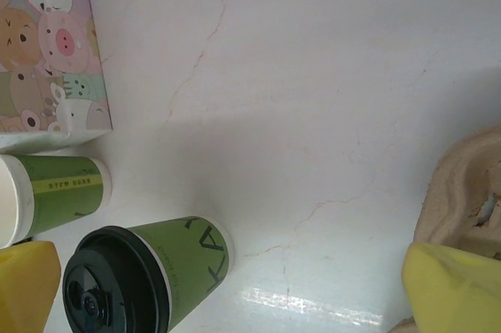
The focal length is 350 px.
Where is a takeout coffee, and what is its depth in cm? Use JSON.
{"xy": [145, 279], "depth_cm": 21.0}
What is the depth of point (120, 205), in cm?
38.3
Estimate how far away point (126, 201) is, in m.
0.38
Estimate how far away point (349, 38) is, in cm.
24.8
